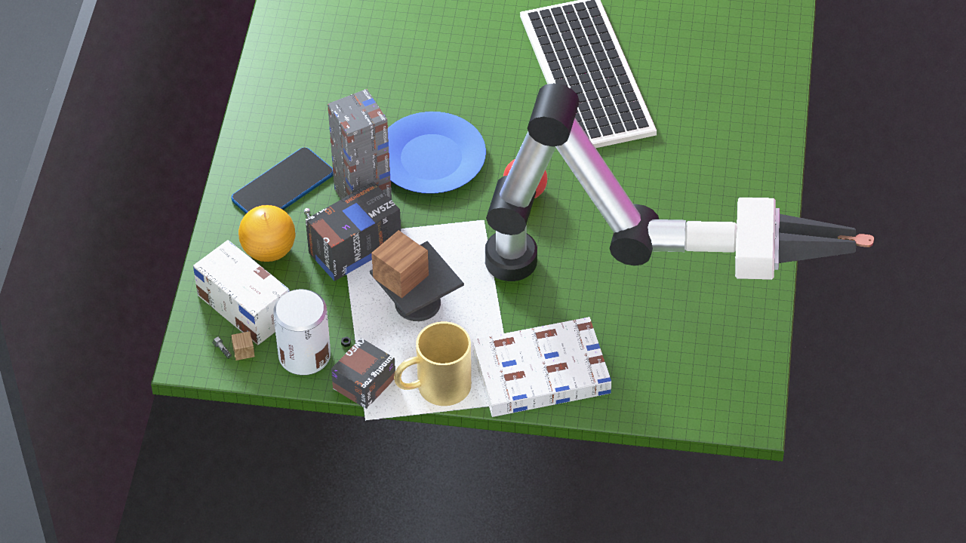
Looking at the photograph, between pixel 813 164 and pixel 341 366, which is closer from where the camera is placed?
pixel 341 366

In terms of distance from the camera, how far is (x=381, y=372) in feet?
11.262

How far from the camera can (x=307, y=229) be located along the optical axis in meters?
3.583

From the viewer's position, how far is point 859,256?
461.1 cm

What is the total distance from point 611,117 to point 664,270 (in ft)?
0.972

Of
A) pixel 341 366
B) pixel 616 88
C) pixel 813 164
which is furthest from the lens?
pixel 813 164

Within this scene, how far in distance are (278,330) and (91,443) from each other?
686mm

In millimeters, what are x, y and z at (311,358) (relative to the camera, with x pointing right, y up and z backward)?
(-240, -122, -3459)

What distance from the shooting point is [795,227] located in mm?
3409

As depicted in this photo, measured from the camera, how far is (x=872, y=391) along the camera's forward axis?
4413 millimetres

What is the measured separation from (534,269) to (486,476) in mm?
793

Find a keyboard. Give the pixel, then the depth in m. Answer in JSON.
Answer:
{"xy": [590, 69], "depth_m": 3.838}

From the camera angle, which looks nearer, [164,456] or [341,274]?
[341,274]

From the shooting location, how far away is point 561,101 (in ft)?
10.912

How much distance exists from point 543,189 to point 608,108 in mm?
201

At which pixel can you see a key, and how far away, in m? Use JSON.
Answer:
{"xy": [860, 240], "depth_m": 3.392}

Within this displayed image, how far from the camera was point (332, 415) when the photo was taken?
438.8cm

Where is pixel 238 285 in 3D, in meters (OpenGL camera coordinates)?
(-0.347, -0.020, -3.504)

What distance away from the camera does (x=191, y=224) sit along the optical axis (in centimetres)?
458.2
